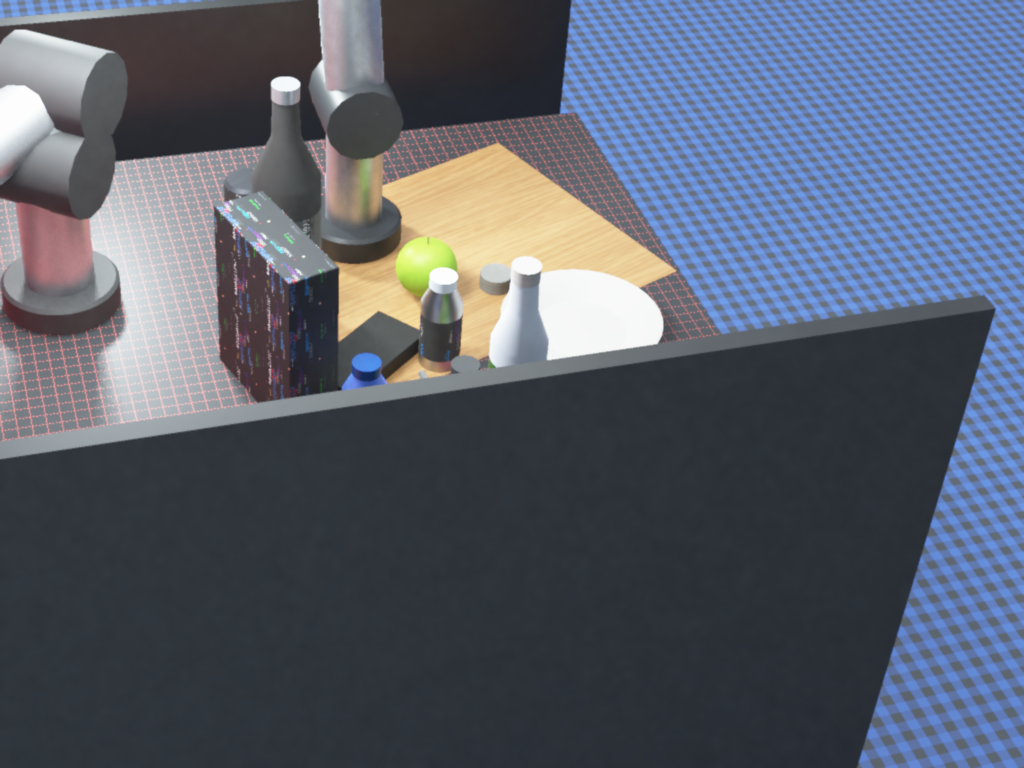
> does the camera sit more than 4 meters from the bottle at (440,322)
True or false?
False
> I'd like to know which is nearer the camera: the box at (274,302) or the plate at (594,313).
box
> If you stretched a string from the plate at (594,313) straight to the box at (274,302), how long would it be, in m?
0.4
